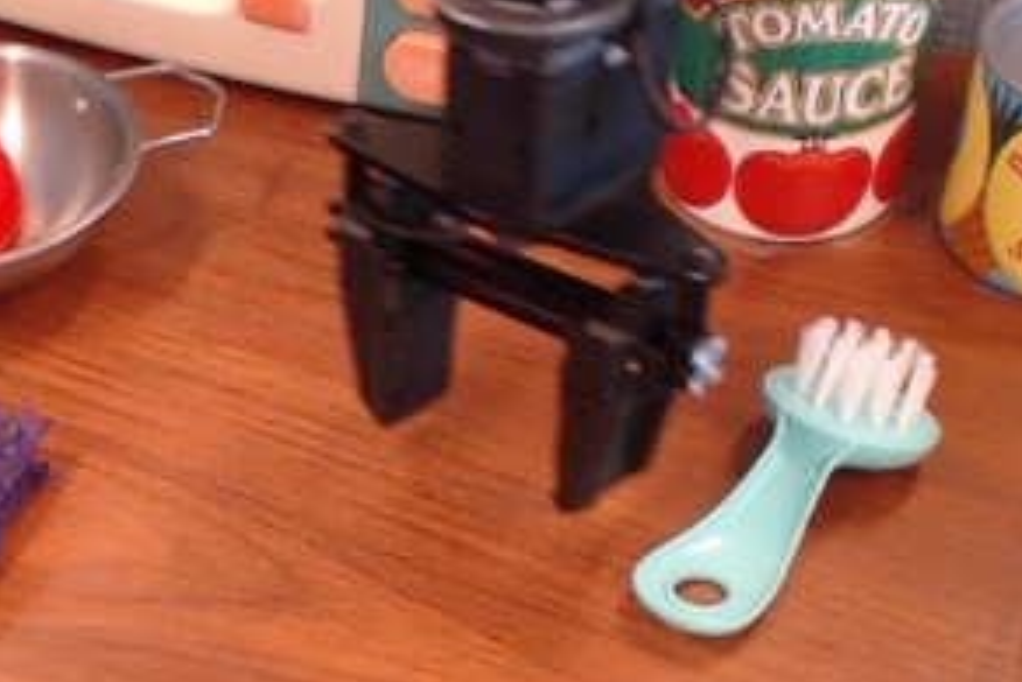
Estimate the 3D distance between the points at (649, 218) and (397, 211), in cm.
6.2
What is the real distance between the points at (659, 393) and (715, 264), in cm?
4.6
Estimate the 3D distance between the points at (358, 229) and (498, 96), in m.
0.055
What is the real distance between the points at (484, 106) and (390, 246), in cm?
4.7
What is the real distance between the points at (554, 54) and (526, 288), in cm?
5.8
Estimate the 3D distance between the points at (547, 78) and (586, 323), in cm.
5.2
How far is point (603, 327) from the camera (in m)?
0.439
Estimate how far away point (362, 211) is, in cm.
47.8
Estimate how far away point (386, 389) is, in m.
0.496
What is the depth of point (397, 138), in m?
0.475
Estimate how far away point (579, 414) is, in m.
0.454
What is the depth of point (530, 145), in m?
0.434
